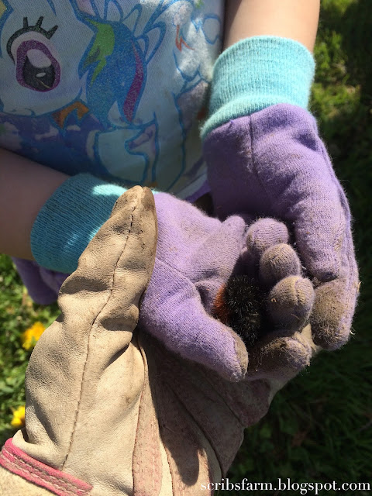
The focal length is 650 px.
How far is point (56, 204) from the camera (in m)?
0.35
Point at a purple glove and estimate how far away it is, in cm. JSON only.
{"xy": [294, 197], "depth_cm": 32.8}
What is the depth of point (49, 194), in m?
0.36
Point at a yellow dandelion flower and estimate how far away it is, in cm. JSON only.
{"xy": [32, 335], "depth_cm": 56.4}
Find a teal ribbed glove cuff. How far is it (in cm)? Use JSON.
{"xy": [259, 78], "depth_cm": 35.7}
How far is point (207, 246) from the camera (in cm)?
32.7
